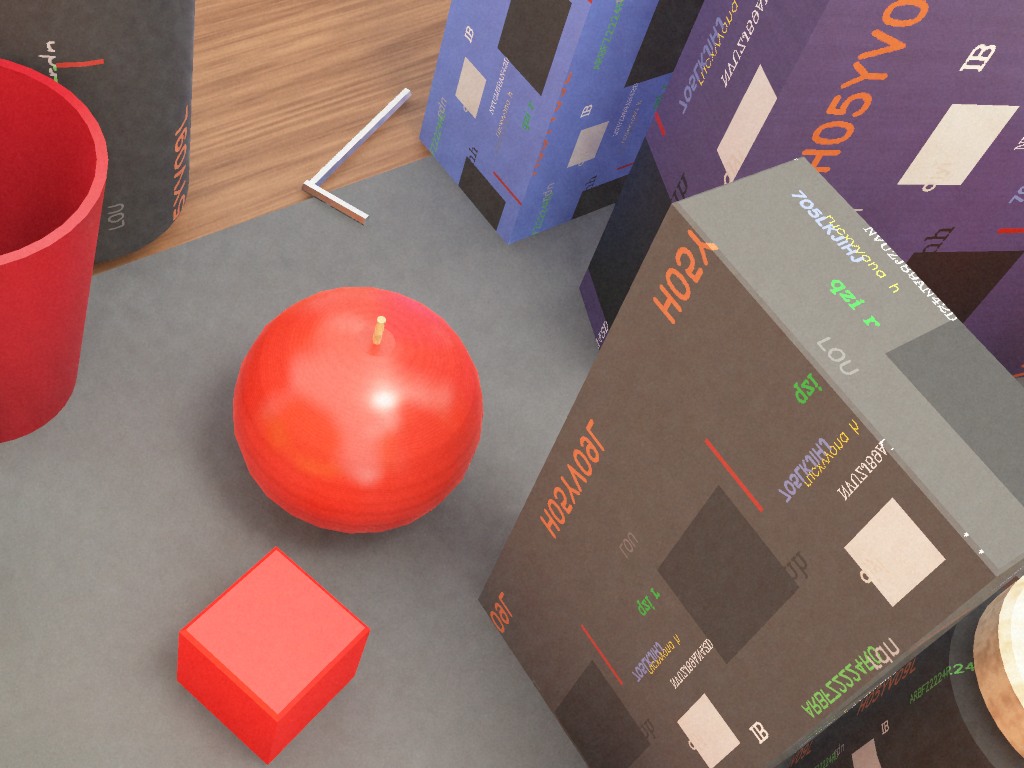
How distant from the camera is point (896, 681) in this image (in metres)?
0.324

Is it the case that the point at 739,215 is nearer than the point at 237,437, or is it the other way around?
the point at 739,215

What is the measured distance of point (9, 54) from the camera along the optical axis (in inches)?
13.72

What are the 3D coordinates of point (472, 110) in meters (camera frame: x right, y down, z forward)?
(-0.015, -0.107, 0.472)

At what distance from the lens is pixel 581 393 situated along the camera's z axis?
29.8 cm

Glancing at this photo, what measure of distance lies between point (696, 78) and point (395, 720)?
21.9cm

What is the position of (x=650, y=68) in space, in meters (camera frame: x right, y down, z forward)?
(0.052, -0.117, 0.449)

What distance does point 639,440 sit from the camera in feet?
0.934

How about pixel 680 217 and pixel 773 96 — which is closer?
pixel 680 217

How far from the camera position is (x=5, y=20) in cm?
33.9

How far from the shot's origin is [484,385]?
44.4 cm

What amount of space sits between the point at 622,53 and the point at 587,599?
0.203 meters

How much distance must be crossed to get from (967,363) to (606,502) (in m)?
0.101

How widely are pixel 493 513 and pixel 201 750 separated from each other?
12.3 centimetres

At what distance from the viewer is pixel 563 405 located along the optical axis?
1.467 feet

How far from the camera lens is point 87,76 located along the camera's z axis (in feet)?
1.182

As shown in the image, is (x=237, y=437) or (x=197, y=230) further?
(x=197, y=230)
